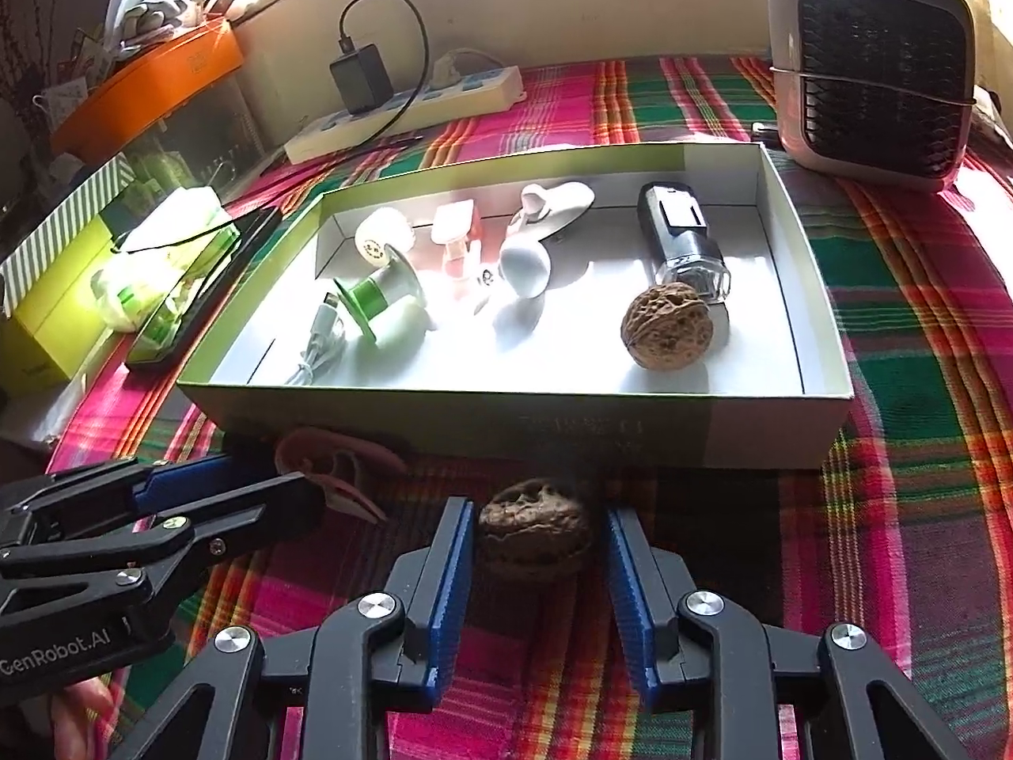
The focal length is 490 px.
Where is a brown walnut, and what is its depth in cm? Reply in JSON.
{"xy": [534, 532], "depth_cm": 11.0}
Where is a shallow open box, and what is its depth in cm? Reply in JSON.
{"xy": [775, 413], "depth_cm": 10.9}
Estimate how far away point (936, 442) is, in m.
0.120
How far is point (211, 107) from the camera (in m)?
0.424
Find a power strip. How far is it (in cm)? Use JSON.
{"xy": [445, 105], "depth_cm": 37.9}
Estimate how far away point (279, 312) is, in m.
0.229
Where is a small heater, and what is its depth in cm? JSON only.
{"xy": [874, 73], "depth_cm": 15.8}
